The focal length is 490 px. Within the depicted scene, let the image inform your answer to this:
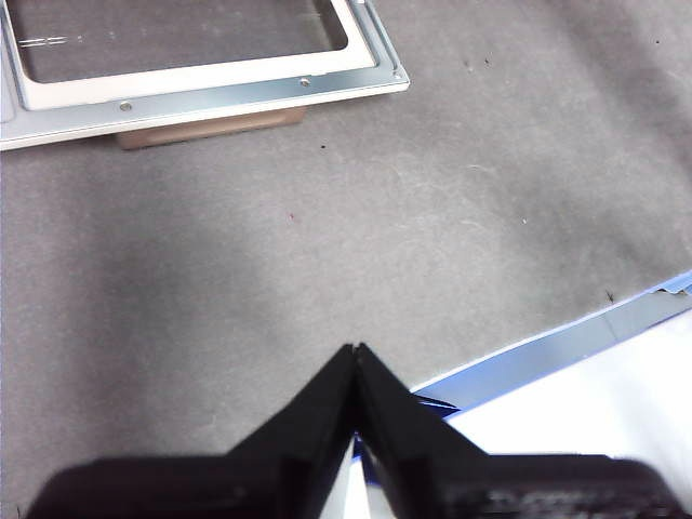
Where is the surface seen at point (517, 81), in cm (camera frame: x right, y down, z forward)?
(15.7, -17.2, 47.5)

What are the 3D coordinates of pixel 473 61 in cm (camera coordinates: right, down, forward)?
(11.3, -18.9, 46.7)

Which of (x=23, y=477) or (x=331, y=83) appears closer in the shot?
(x=23, y=477)

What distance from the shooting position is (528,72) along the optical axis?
48.2 cm

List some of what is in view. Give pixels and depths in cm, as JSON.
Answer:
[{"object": "bare table", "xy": [433, 216], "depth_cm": 39.6}]

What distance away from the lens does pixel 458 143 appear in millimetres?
429

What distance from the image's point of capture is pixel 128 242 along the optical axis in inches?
12.69

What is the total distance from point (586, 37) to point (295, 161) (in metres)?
0.365

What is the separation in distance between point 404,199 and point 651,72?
0.353 meters

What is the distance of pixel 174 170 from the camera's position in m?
0.348

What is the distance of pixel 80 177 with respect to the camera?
32.8 cm

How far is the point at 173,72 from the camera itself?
1.069 ft

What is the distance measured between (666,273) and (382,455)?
1.497ft

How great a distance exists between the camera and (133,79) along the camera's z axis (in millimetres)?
316

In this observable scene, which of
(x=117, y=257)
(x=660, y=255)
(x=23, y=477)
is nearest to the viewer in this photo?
(x=23, y=477)

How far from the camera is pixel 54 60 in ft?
1.148

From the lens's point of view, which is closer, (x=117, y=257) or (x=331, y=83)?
(x=117, y=257)

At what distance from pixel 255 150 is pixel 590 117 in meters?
0.334
